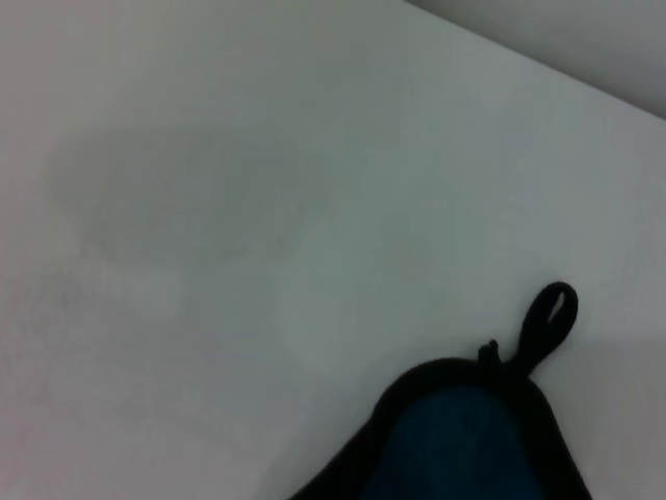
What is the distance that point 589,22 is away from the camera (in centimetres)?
39.1

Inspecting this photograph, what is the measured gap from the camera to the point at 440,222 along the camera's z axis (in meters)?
0.364

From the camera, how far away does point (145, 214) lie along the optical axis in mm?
352

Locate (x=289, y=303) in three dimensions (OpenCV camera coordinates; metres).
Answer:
(-0.027, 0.028, 0.343)

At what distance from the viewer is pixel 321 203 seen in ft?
1.187

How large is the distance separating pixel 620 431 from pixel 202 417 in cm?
21.8

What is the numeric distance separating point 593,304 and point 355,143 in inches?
6.46

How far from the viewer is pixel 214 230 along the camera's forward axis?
35.2 cm

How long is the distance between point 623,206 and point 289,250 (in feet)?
0.651

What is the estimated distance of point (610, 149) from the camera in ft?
1.269

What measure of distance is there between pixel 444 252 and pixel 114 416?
0.195 meters

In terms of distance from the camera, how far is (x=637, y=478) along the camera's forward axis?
327mm

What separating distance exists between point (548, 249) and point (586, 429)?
10.0 cm

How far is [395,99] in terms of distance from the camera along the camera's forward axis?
1.269 feet

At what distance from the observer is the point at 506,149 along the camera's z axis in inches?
15.03

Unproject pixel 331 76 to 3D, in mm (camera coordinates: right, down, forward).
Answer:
(-5, -107, 388)

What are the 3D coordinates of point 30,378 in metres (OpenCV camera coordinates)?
(-0.156, 0.064, 0.320)

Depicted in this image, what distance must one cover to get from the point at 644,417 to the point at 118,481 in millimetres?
271
